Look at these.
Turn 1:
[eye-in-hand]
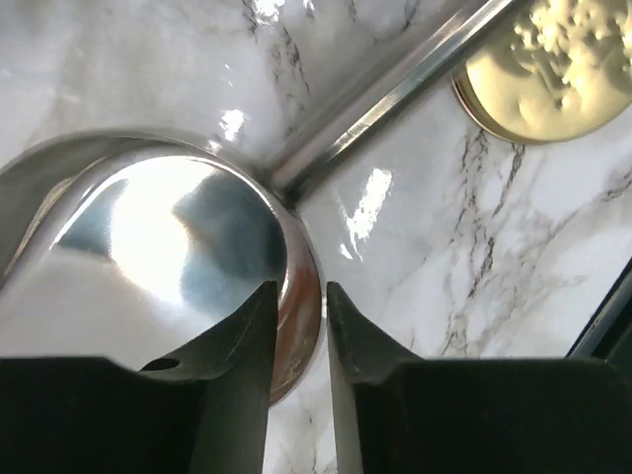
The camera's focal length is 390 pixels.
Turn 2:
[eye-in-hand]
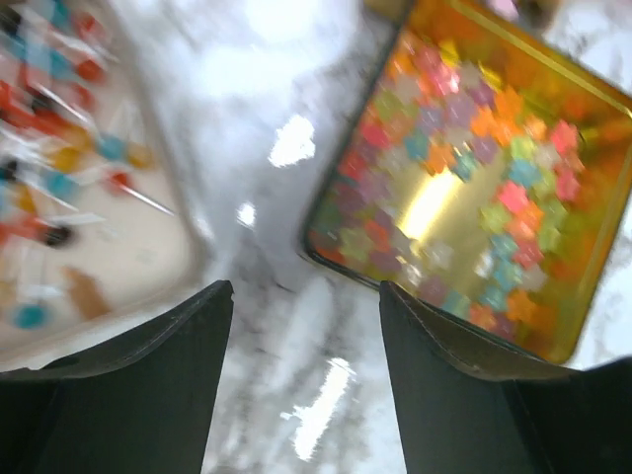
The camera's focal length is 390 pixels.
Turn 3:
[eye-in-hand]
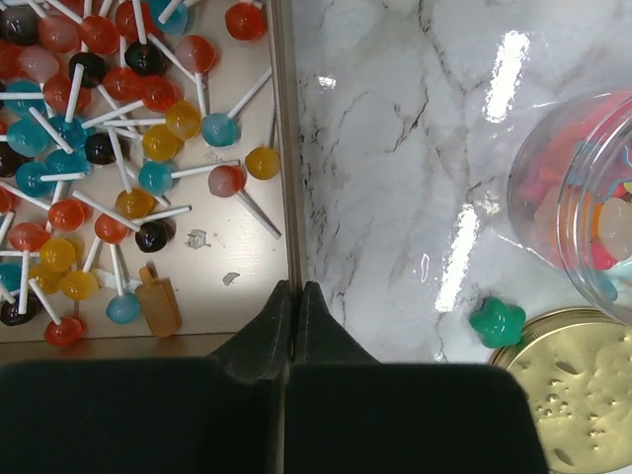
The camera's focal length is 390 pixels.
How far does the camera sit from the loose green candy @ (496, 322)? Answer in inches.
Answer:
approximately 6.8 in
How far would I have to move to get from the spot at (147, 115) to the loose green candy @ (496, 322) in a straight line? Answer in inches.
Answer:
approximately 7.1 in
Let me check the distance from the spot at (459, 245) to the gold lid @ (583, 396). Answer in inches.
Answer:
approximately 3.6 in
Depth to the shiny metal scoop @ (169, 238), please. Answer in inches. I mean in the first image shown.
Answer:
approximately 6.3 in
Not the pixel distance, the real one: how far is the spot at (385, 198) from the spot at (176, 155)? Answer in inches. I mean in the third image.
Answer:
approximately 3.8 in
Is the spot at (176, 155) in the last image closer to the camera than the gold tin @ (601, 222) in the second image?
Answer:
yes
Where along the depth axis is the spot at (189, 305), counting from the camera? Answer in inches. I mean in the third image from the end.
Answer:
approximately 6.7 in
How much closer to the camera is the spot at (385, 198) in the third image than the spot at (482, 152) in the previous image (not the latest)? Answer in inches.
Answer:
3.3 in
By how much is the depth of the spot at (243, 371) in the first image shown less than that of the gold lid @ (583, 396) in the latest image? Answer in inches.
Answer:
3.8 in
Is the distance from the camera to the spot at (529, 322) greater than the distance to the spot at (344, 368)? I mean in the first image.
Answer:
yes
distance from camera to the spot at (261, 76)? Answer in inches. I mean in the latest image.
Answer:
approximately 6.3 in
